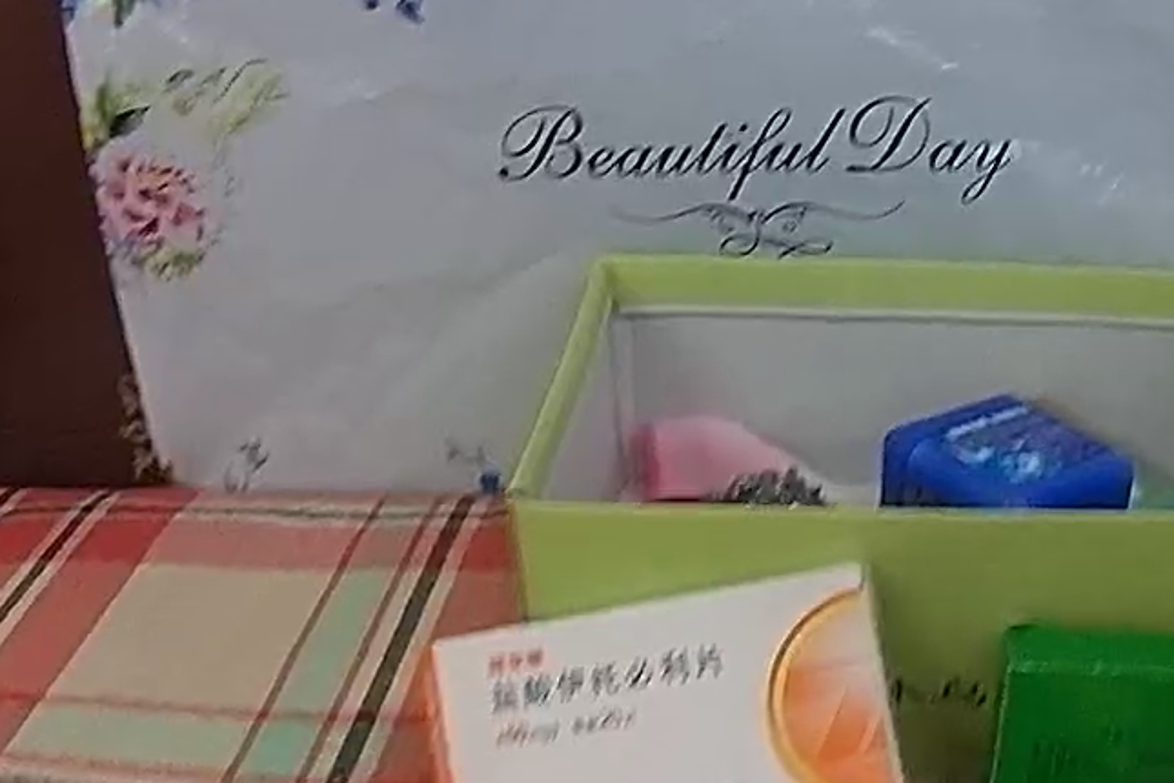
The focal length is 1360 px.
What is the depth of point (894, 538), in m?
0.32
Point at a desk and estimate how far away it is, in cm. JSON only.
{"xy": [64, 650], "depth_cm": 41.3}
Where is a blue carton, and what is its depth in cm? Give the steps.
Position in the image: (1005, 454)
Opposite edges: (881, 451), (1125, 454)
Size in pixels = √((1125 − 881)² + (454 − 451)²) = 244 px
Actual size ≈ 7.0 cm
Depth = focal length × actual size / size in pixels = 1360 × 7.0 / 244 = 39.0 cm
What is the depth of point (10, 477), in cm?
51.7
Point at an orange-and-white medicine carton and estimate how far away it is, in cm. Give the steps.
Position in the image: (665, 732)
Opposite edges: (436, 781), (889, 702)
Size in pixels = √((889 − 436)² + (781 − 702)²) = 460 px
Actual size ≈ 11.3 cm
Depth = focal length × actual size / size in pixels = 1360 × 11.3 / 460 = 33.4 cm
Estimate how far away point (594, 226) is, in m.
0.46
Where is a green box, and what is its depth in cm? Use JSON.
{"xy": [1123, 569], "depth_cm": 32.3}
